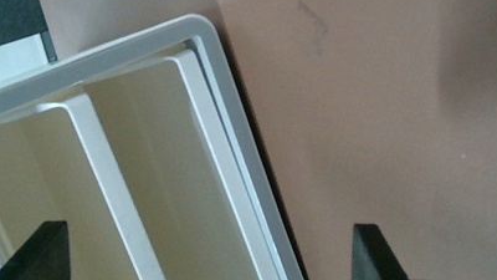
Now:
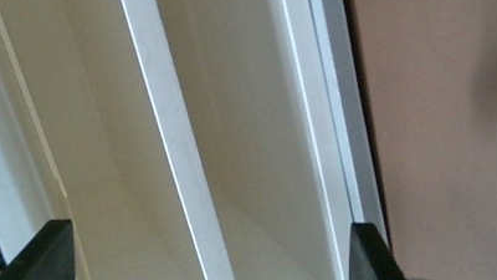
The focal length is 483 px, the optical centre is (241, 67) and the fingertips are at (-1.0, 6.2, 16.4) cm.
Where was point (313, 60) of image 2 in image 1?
[237, 180]
